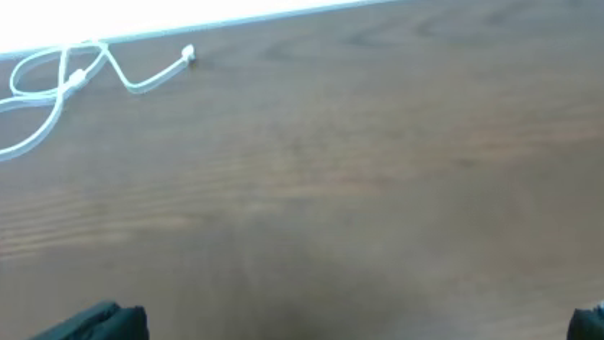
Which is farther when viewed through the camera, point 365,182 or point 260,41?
point 260,41

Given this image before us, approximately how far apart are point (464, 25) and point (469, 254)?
1.181ft

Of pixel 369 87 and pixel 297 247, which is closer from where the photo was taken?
pixel 297 247

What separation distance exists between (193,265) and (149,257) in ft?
0.134

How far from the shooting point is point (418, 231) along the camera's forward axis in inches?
15.62

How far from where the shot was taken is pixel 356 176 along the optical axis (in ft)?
1.466

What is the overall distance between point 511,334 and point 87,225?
0.368m

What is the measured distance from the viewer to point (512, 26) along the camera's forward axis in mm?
595

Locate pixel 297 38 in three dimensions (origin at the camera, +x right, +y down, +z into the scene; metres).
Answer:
(-0.004, -0.174, 0.620)

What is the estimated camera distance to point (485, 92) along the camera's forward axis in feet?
1.673

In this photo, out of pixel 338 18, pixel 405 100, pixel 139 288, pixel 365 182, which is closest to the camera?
pixel 139 288

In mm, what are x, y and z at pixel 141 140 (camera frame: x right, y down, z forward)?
(-164, -31, 512)

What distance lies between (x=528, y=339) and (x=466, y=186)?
0.148 metres

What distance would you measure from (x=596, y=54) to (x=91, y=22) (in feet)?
2.126

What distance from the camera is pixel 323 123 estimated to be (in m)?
0.503

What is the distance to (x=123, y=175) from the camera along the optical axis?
0.481 meters

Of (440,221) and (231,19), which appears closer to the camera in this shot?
(440,221)

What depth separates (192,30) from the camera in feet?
2.143

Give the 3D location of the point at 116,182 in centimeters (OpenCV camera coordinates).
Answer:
(-17.6, 1.2, 47.5)

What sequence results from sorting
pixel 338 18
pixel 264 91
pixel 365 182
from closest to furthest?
pixel 365 182
pixel 264 91
pixel 338 18

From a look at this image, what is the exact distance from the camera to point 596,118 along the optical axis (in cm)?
46.3

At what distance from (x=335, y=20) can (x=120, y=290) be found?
433 mm

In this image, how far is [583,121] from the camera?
18.25 inches
